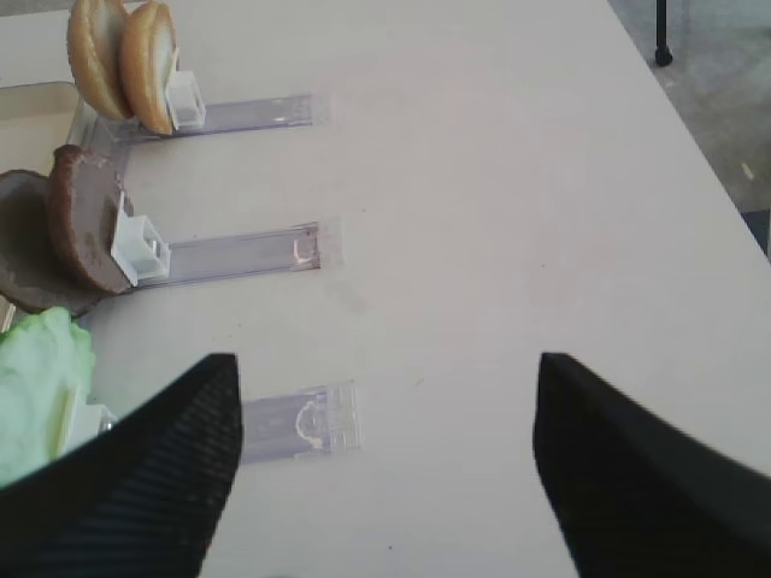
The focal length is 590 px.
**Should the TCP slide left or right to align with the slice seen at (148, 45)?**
Left!

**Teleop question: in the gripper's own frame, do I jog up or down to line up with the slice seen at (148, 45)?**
Go up.

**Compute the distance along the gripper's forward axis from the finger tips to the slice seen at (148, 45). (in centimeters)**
28.6 centimetres in the pointing direction.

